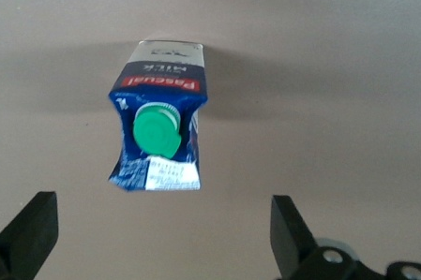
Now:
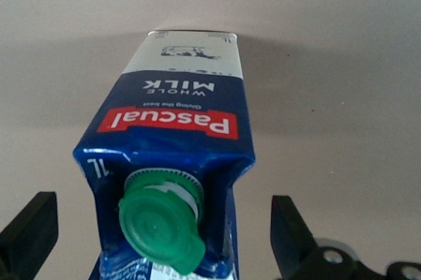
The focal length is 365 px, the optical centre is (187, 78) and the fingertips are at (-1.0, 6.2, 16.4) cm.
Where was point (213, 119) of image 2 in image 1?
[185, 82]
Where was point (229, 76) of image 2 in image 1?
[195, 65]
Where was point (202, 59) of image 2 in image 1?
[178, 56]
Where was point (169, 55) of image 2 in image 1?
[156, 53]
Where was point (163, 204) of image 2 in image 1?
[159, 119]
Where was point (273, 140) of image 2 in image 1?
[228, 122]
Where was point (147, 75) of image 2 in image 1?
[145, 62]
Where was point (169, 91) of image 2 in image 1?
[159, 70]
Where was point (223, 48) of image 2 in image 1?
[192, 51]
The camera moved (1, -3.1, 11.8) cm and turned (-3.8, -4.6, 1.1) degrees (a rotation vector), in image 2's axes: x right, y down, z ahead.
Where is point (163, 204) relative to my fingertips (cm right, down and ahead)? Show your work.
Match in image 1: (159, 119)
Lens distortion: small
Without the rotation = (159, 119) rotated by (3.8, 4.6, -1.1) degrees = (189, 95)
Disparity in y = 95 − 204 = -109 px
Pixels from centre = 95 − 78 = 17 px
Depth = (focal length × move down − pixels from centre × move ahead) ÷ disparity = (365 × (-3.1) − 17 × 11.8) ÷ (-109) = (-1131.5 − 200.6) ÷ (-109) = -1332.1 ÷ (-109) = 12.2 cm
Right of the camera = (x − centre x) × depth ÷ focal length = (163 − 187) × 12.2 ÷ 365 = -0.8 cm
Down from the camera = (y − centre y) × depth ÷ focal length = (204 − 78) × 12.2 ÷ 365 = 4.2 cm
Offset = (right, down, depth) − fingertips = (-0.8, 4.2, 12.2) − (-1.0, 6.2, 16.4) = (0.2, -2.0, -4.2) cm
Between the fingers? no
